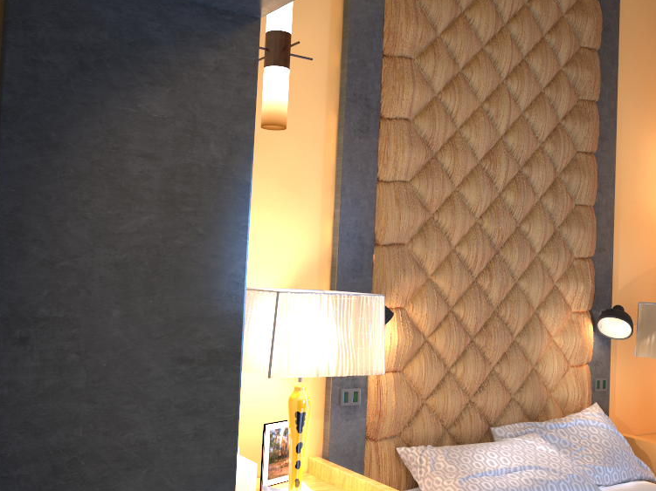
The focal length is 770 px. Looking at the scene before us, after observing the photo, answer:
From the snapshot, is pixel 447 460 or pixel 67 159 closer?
pixel 67 159

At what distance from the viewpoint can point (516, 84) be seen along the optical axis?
4004 millimetres

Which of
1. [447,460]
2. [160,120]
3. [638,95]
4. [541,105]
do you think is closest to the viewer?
[160,120]

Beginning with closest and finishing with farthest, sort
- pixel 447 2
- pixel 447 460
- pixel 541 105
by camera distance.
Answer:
1. pixel 447 460
2. pixel 447 2
3. pixel 541 105

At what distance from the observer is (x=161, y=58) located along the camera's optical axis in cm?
173

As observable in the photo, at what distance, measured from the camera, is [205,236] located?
1786 millimetres

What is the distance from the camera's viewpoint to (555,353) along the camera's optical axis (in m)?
4.15

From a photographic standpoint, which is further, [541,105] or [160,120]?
[541,105]

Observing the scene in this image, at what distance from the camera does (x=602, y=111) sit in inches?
175

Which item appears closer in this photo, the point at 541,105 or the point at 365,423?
the point at 365,423

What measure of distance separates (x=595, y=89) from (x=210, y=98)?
3141 mm

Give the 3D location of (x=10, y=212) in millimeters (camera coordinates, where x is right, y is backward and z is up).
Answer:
(-645, -1548, 67)

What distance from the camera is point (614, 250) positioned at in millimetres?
4569

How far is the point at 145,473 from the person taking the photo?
1.70m

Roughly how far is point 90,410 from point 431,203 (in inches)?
92.5

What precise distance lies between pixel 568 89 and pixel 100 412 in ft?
11.0

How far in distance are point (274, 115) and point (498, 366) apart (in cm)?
204

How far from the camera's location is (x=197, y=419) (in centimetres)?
177

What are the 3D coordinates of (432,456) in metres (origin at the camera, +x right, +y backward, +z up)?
(0.46, -3.48, -0.94)

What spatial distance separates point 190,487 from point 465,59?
2708mm

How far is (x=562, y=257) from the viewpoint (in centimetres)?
417

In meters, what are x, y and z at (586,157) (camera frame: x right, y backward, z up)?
(1.42, -4.31, 0.49)

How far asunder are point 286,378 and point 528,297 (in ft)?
4.78
